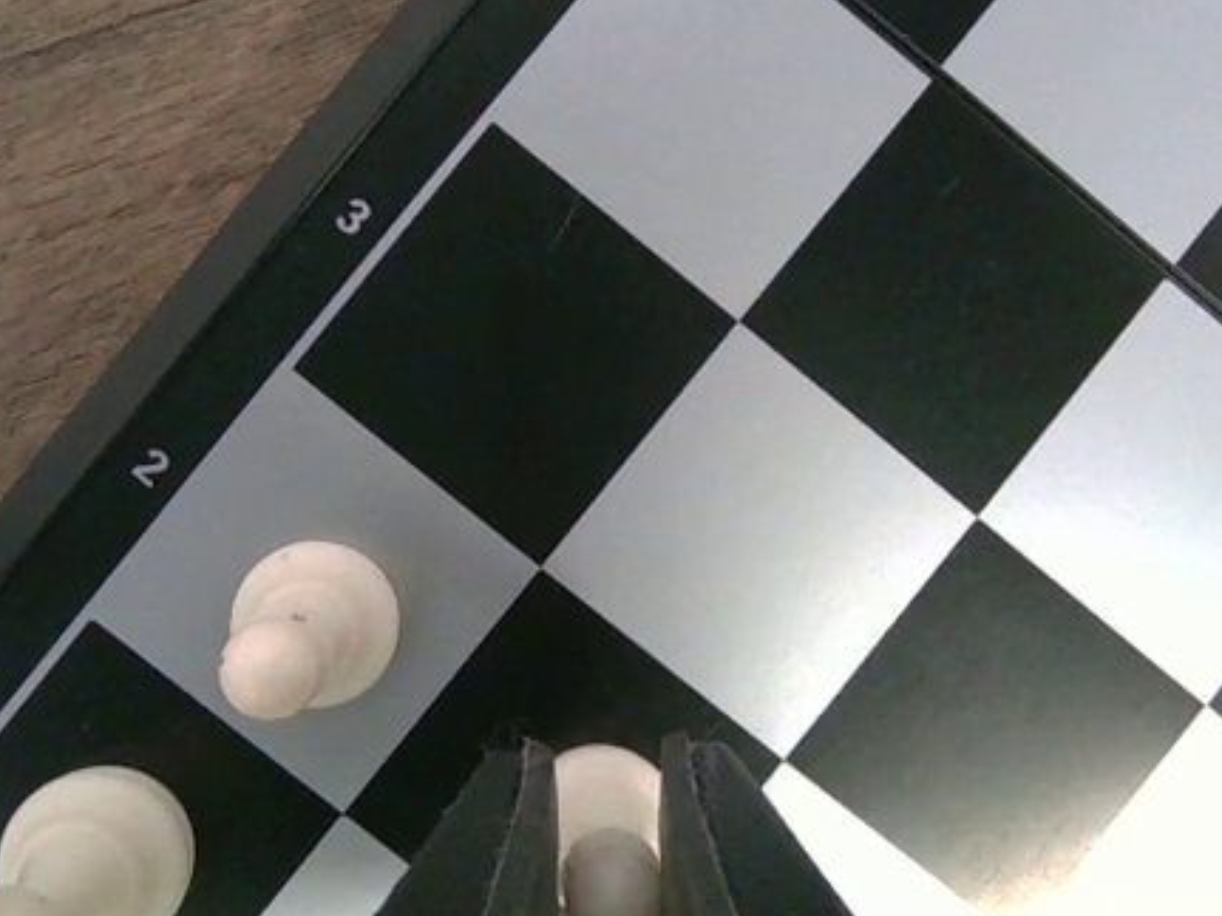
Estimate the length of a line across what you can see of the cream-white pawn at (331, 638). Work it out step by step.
Physical size ≈ 1.6 cm
Endpoints: (230, 616), (394, 653)
Size in pixels = √((394 − 230)² + (653 − 616)²) = 168 px
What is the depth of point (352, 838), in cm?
11.1
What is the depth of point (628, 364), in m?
0.111
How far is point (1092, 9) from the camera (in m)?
0.113
